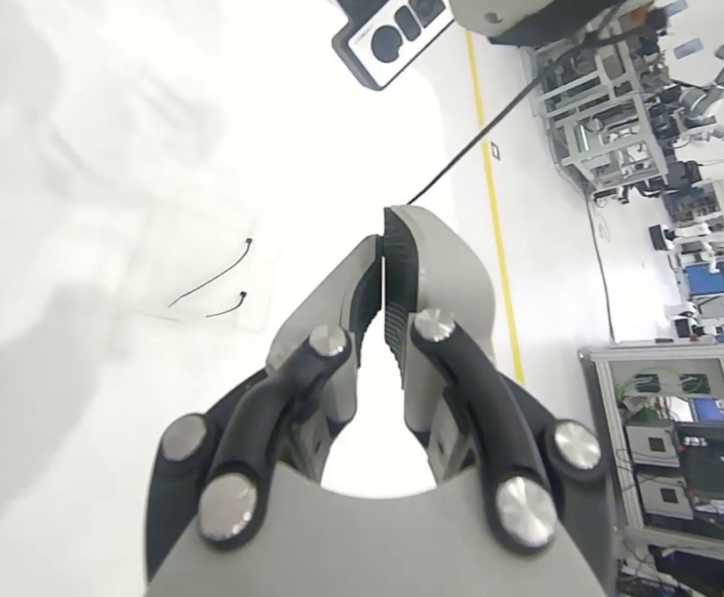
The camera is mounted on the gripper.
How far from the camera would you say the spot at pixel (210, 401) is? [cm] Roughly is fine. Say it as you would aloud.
Thirty-two centimetres.

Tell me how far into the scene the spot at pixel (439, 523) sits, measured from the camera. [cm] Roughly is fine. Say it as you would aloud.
Six centimetres.

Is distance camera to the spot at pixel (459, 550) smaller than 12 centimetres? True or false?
True.

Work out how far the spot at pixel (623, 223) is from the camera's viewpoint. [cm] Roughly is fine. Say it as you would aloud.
Four hundred sixty-five centimetres.

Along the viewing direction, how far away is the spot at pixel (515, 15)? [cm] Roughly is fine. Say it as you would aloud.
Ten centimetres.

